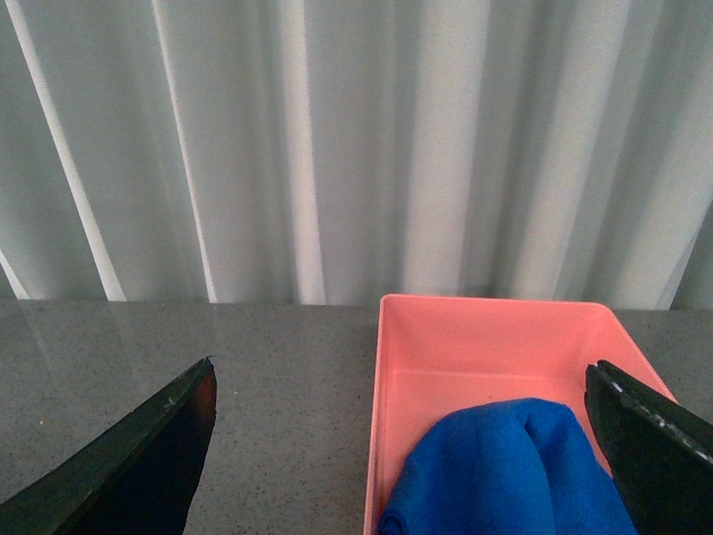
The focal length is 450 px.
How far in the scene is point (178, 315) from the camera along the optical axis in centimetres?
63.6

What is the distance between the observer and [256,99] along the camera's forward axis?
0.55 m

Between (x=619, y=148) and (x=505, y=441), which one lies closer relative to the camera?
(x=505, y=441)

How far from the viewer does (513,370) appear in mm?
513

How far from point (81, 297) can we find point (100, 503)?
76.1cm

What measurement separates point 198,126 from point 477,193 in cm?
35.8

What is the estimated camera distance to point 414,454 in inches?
15.23

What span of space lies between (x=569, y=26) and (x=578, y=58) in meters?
0.03

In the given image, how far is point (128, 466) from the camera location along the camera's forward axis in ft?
0.23

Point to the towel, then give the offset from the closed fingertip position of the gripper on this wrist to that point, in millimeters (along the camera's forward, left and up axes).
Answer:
(507, 469), offset (223, -103, -122)

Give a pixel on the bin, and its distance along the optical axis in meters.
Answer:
(446, 347), 0.505 meters

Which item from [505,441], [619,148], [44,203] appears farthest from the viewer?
[44,203]

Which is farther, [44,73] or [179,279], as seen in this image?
[179,279]

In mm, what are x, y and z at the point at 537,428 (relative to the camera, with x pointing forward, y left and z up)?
(360, -148, -127)

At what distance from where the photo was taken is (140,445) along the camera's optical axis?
0.238 feet

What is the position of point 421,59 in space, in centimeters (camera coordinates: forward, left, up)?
(49.1, -7.2, 23.7)

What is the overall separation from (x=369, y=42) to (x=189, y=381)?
0.50 meters

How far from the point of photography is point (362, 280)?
0.66m

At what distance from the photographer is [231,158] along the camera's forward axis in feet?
1.88
